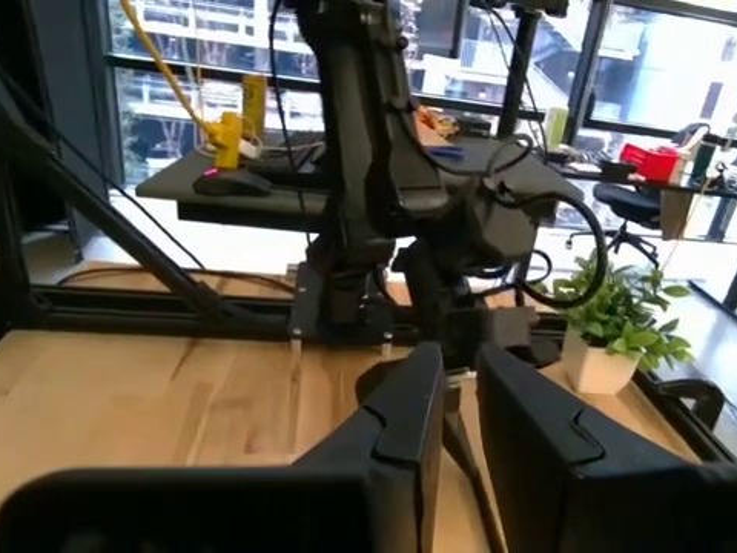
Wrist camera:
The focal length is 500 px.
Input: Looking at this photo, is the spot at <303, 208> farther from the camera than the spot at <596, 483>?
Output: yes
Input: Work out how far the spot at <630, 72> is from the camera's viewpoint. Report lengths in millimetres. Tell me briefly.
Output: 3319mm from the camera.
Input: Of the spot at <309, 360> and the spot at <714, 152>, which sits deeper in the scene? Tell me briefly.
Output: I think the spot at <714, 152>.
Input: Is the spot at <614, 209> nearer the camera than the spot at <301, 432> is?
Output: no
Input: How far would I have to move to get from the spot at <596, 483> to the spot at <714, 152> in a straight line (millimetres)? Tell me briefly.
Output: Estimated: 2939mm.
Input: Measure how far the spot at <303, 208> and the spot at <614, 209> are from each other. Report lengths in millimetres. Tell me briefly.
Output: Roughly 2990mm.
